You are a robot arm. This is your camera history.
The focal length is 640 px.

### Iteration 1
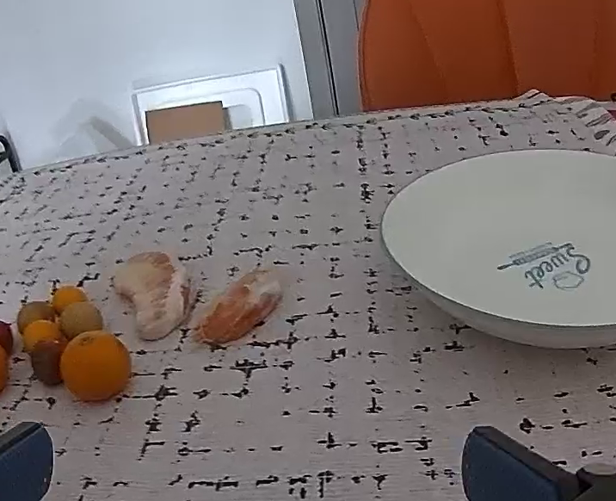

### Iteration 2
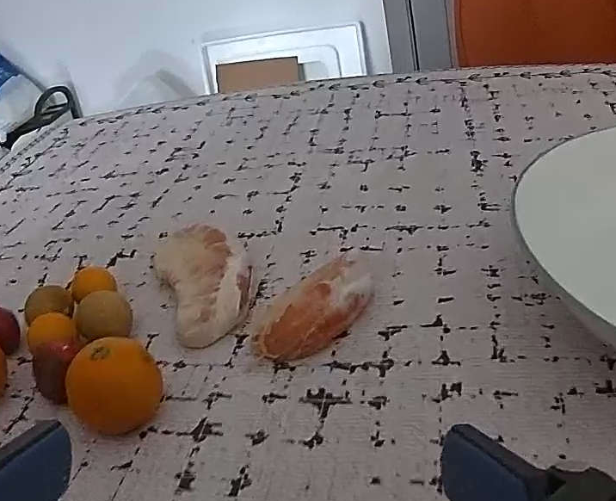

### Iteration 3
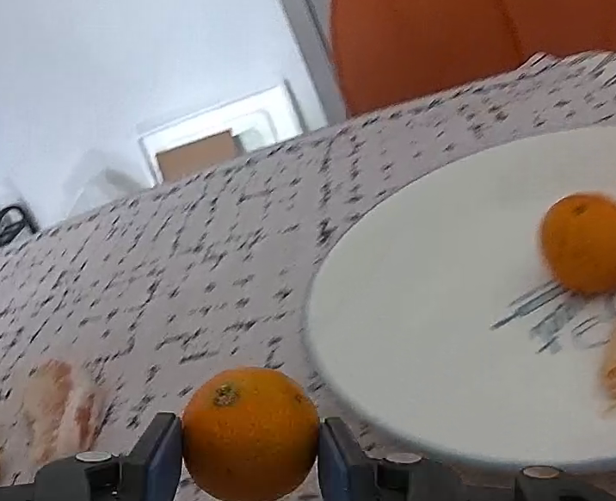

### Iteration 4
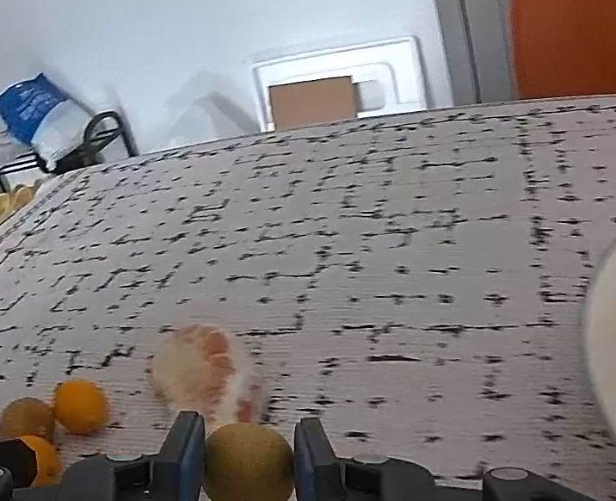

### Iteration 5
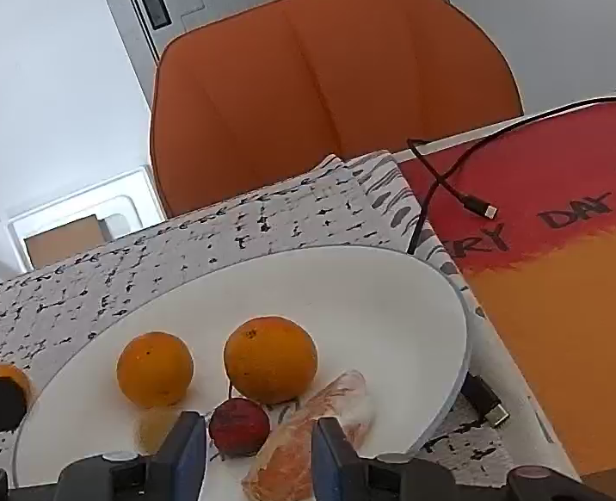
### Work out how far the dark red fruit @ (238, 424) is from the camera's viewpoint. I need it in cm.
26.3

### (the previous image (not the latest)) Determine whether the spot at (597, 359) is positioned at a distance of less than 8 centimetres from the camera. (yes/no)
No

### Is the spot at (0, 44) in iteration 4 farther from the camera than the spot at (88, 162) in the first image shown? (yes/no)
Yes

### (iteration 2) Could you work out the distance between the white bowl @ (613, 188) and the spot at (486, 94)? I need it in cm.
21.3

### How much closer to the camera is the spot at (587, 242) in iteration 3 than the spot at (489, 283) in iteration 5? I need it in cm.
12.0

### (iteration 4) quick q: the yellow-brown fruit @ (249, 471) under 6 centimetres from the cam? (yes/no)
No

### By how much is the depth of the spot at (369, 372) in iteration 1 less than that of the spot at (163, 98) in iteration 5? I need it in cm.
46.6

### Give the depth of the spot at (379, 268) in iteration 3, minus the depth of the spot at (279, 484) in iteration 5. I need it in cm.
5.4

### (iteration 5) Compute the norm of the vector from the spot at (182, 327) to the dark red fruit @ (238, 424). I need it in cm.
9.8

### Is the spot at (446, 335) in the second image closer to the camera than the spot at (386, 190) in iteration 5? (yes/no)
Yes

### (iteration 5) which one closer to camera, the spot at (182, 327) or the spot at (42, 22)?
spot at (182, 327)

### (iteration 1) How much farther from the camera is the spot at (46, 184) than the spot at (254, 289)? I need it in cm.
28.9

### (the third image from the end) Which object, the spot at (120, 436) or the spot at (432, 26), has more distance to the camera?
spot at (432, 26)

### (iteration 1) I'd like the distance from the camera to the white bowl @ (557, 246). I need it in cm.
38.7

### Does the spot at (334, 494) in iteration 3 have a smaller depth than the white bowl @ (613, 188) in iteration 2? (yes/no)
Yes

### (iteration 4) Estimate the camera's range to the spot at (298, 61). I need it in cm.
174.7

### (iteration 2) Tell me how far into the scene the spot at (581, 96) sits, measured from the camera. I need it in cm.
45.0

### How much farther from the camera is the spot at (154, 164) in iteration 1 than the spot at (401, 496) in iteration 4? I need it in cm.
55.8

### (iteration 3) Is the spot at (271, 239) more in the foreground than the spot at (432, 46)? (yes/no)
Yes

